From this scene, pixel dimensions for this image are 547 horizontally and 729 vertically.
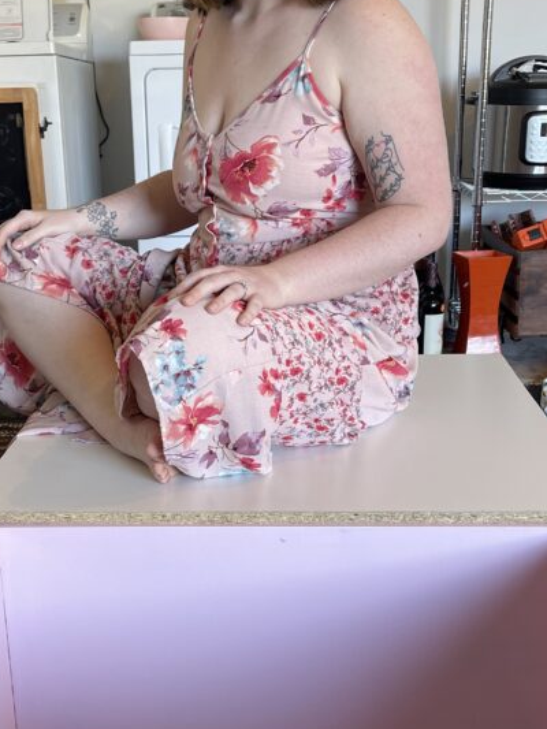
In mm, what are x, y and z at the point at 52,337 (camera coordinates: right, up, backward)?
(-299, 36, -1450)

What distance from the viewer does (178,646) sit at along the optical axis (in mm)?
1195

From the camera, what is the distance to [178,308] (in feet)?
3.87

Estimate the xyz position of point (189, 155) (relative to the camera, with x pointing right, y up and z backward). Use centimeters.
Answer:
(-12, 29, -150)

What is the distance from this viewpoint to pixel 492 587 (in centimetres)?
116

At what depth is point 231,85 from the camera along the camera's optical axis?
4.80 ft

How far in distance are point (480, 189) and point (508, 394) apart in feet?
5.59

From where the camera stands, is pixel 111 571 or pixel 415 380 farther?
pixel 415 380

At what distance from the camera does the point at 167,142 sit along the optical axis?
11.0ft

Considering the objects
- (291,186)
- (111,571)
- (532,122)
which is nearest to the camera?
(111,571)

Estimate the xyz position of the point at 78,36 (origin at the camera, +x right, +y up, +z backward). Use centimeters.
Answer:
(-65, 110, -367)

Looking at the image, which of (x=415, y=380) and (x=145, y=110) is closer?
(x=415, y=380)

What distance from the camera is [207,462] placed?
124 cm

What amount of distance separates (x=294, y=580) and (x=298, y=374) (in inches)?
9.8

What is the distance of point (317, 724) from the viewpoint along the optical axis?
48.4 inches

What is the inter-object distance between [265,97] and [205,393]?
0.43 m

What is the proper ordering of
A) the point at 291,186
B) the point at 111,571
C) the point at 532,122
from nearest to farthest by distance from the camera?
the point at 111,571 → the point at 291,186 → the point at 532,122

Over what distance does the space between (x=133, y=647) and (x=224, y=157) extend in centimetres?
64

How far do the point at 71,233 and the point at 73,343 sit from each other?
0.67ft

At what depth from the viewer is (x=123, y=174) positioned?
13.4 feet

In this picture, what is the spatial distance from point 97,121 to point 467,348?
167 centimetres

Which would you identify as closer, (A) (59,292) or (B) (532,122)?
(A) (59,292)

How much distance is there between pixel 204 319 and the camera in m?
1.18
